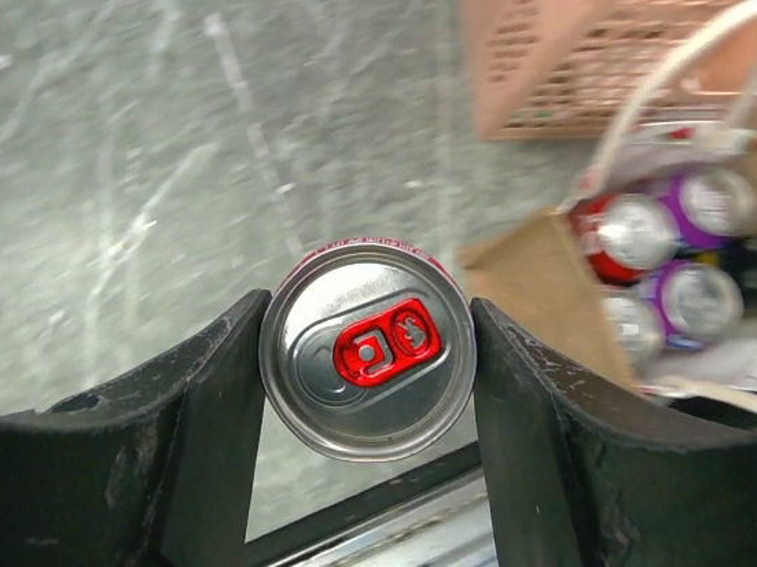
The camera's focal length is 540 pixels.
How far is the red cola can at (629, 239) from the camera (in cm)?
38.2
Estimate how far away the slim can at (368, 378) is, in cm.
12.6
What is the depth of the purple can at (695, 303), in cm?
36.2
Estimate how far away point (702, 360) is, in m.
0.378
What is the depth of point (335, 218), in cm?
46.3
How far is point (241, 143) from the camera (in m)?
0.463
